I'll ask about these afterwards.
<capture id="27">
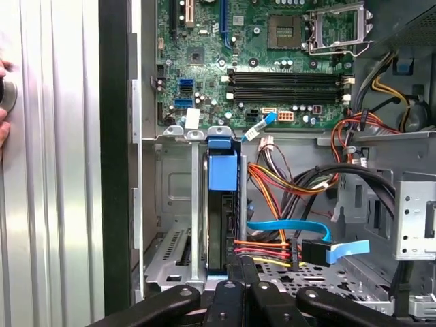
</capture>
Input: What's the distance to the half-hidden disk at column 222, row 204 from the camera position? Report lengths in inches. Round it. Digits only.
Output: 8
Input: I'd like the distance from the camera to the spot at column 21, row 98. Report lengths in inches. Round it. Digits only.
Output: 14
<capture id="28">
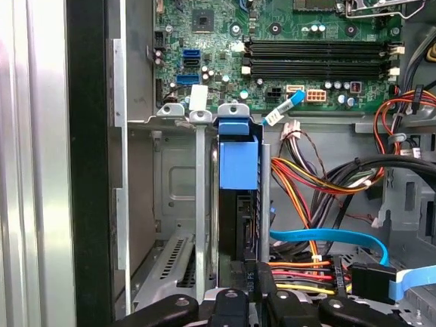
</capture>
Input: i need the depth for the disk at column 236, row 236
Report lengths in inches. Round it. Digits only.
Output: 7
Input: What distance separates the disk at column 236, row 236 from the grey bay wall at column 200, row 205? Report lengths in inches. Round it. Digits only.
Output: 1
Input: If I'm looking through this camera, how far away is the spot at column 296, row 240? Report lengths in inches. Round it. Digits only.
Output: 8
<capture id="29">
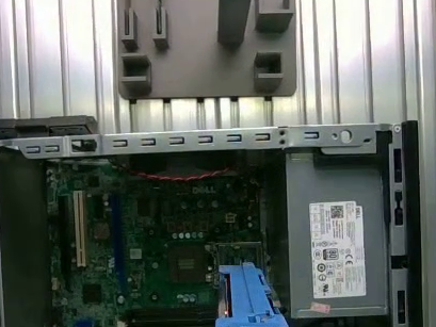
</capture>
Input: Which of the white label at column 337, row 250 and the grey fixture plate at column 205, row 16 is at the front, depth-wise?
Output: white label
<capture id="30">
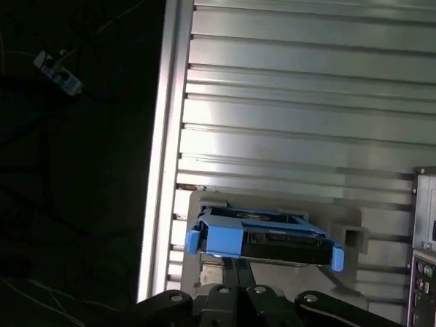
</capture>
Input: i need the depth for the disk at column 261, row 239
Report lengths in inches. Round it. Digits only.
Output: 9
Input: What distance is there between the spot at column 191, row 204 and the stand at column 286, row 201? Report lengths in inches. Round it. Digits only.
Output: 5
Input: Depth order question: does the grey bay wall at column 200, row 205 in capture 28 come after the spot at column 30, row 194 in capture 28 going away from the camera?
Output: No.
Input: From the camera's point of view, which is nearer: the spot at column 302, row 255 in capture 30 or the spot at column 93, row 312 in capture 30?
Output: spot at column 302, row 255 in capture 30
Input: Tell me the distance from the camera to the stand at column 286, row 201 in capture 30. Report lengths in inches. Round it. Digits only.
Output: 14
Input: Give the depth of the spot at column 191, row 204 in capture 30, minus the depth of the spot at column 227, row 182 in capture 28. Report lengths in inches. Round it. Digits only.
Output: 8
